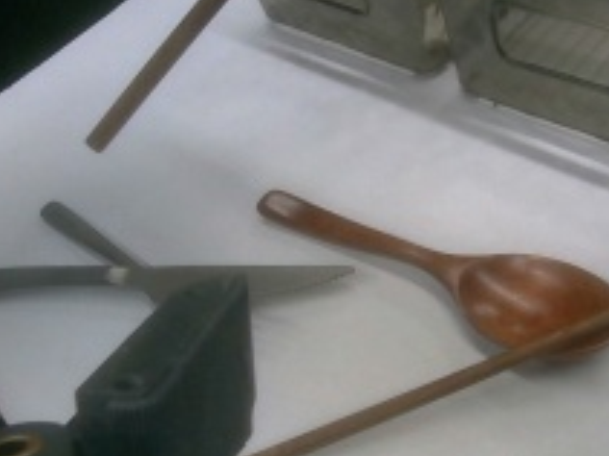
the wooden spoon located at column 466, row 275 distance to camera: 24 cm
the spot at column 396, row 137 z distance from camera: 32 cm
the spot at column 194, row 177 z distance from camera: 36 cm
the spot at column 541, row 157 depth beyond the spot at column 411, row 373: 4 cm
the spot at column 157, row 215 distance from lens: 35 cm
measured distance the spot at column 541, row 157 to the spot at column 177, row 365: 24 cm
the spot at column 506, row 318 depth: 22 cm
